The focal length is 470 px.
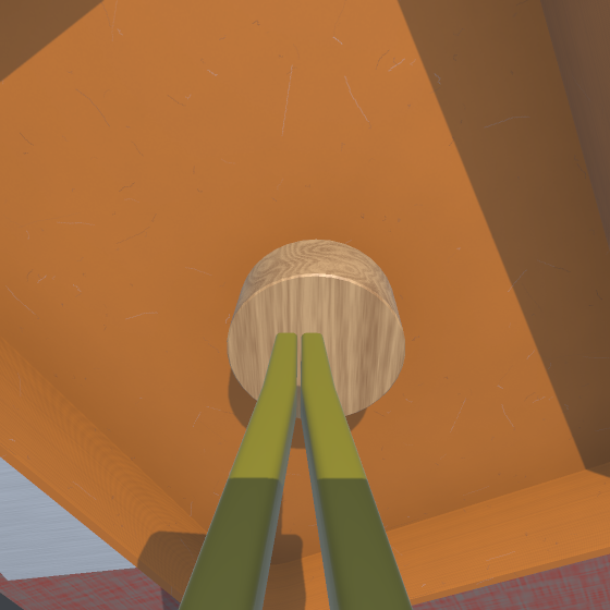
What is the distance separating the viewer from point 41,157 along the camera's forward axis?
0.502 ft

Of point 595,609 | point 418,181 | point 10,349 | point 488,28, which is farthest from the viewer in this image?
point 595,609

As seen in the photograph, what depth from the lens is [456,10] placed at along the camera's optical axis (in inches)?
5.09

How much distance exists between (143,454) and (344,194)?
6.06 inches

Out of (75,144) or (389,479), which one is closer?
(75,144)

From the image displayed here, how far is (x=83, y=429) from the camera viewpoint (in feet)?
0.675

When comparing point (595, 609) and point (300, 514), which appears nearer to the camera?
point (300, 514)

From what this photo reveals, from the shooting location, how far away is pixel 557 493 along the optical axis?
0.705 ft

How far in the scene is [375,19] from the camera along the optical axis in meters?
0.131

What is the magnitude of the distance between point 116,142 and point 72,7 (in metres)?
0.037

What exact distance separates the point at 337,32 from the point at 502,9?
0.149 ft

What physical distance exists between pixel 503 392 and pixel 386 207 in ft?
0.316

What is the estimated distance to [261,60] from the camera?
0.137 metres

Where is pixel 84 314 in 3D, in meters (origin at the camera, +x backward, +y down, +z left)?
(-0.183, 0.004, 0.086)

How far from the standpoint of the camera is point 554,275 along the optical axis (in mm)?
168

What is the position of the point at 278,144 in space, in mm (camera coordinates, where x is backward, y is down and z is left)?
(-149, -51, 8)

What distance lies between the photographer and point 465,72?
0.449 feet
